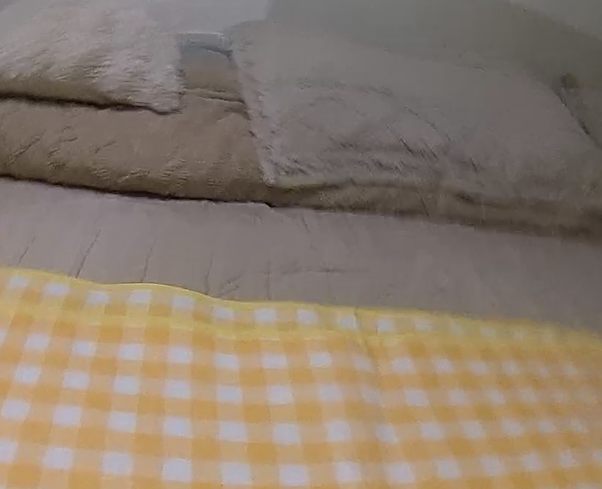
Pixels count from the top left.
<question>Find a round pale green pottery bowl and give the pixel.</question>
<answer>I can't spot any round pale green pottery bowl.</answer>
<question>What's the 3D distance the yellow checked cloth seen at (181, 394) to pixel (234, 420)? Round it.</question>
<answer>5 centimeters.</answer>
